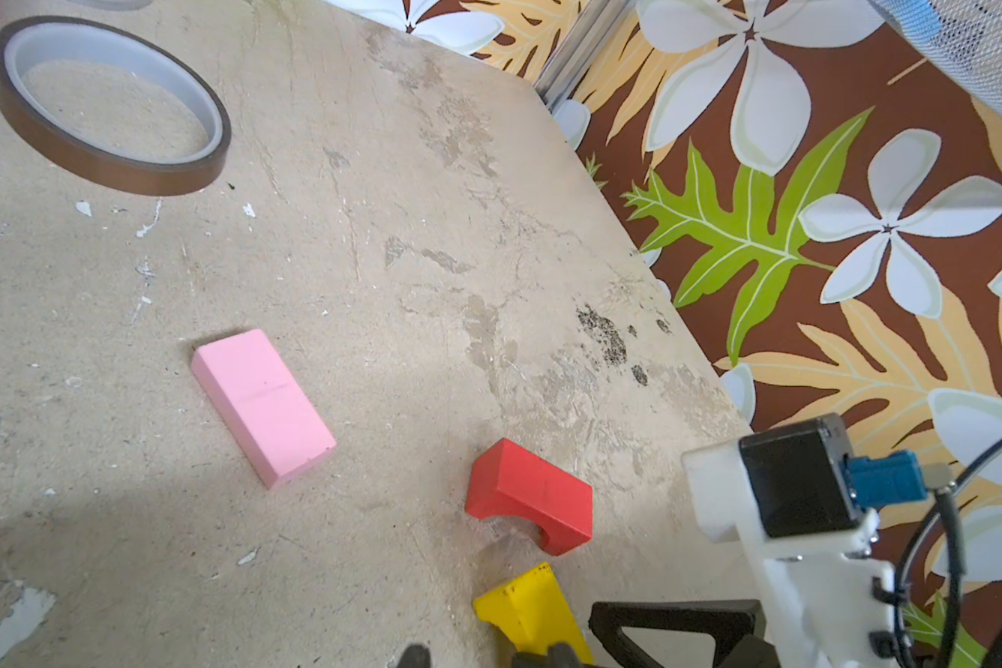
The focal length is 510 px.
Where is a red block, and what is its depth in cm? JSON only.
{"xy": [517, 486], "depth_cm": 24.5}
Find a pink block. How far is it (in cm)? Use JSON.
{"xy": [262, 405], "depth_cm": 20.6}
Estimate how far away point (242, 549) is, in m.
0.191
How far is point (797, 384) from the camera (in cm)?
53.6
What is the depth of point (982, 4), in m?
0.352
